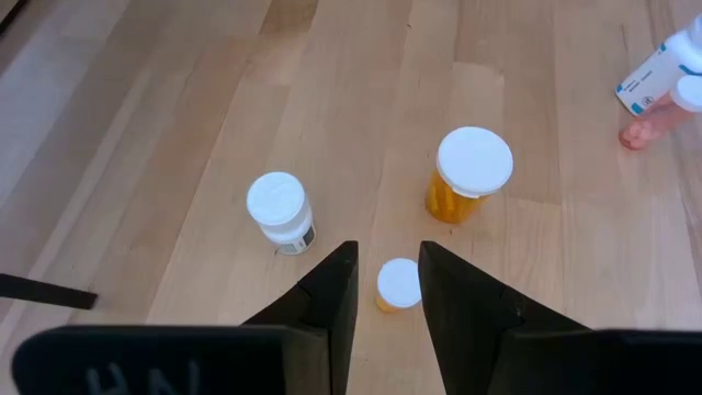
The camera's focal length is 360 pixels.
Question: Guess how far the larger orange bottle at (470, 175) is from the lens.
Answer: 0.213 metres

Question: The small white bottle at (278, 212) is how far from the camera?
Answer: 0.202 metres

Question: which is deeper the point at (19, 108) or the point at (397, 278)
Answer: the point at (19, 108)

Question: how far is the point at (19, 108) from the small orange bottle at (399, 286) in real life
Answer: 0.360 metres

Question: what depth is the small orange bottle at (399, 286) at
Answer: 0.196 metres

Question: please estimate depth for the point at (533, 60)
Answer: 0.337 metres

